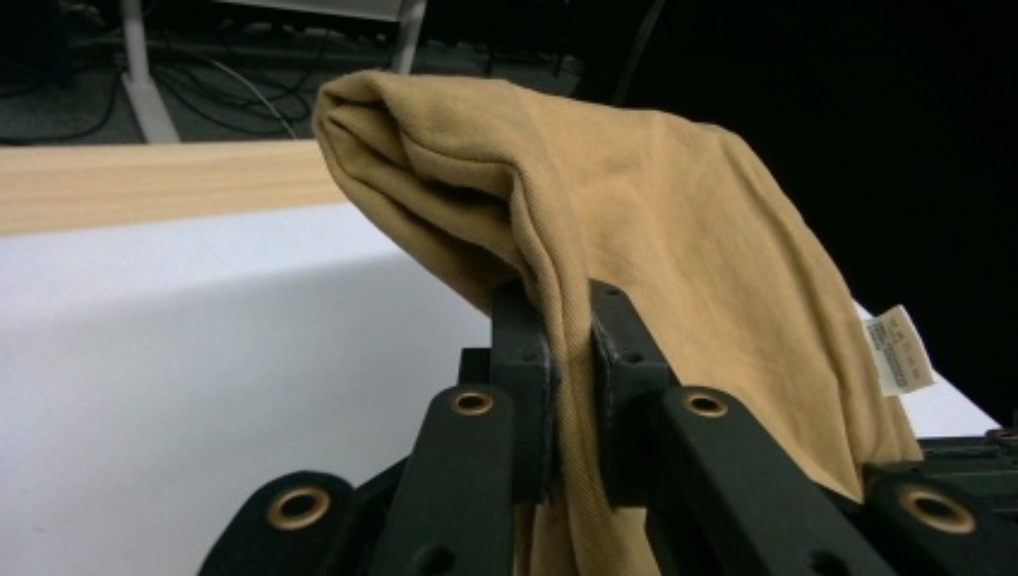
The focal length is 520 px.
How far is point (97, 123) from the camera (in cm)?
122.2
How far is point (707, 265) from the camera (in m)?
0.172
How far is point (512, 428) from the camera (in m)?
0.067
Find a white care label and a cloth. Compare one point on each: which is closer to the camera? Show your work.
White care label: at (896, 346), depth ~ 16.8 cm
Cloth: at (553, 190), depth ~ 10.1 cm
Comparison: 10.1 < 16.8
Closer to the camera: cloth
